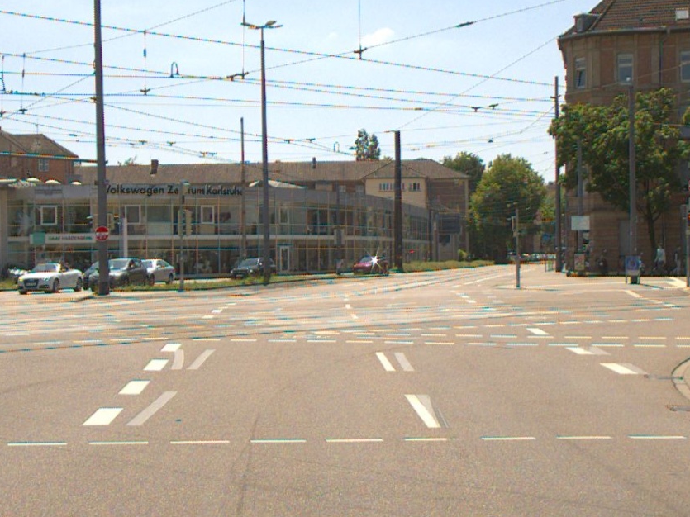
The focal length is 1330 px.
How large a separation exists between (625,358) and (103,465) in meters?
12.2

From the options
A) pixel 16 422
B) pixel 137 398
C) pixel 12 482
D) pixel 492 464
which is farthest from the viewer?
pixel 137 398

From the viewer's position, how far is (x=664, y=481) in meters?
9.65

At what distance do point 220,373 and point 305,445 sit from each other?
6.65 m

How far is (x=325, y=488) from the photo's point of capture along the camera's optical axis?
9193 millimetres

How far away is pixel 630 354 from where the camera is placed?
21527 millimetres

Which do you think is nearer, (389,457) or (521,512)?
(521,512)

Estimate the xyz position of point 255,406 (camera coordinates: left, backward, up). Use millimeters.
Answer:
(969, -14444, -1531)

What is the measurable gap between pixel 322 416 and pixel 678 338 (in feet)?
42.9

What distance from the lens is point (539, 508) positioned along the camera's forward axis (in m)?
8.45

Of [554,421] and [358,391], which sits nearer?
[554,421]

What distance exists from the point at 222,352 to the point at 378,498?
41.8 feet

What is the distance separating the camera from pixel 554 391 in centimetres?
1625

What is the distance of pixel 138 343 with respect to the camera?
22862 mm

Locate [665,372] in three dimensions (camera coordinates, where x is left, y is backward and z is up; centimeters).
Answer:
(-446, -1881, -152)

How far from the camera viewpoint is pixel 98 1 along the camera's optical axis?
55.4 metres

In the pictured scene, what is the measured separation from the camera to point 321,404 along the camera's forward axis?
14.7m

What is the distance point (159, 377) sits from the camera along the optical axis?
17.7 metres

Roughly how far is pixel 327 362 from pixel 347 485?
10.3 meters

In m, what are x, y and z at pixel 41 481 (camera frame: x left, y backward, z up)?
(2.16, -9.39, -1.51)

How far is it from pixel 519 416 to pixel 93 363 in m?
7.78

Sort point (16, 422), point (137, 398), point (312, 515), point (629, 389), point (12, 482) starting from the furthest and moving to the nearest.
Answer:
point (629, 389) > point (137, 398) > point (16, 422) > point (12, 482) > point (312, 515)

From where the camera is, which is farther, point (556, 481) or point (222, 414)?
point (222, 414)
